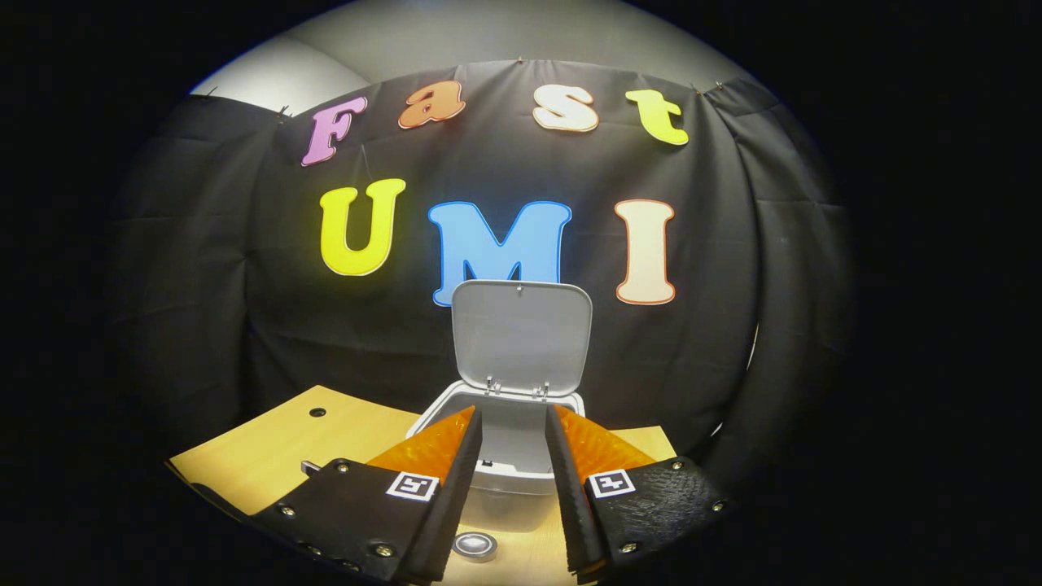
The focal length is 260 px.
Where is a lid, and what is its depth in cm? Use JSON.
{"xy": [523, 320], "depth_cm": 35.6}
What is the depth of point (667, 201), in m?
0.558
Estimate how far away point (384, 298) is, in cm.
62.9
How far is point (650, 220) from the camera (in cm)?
57.0
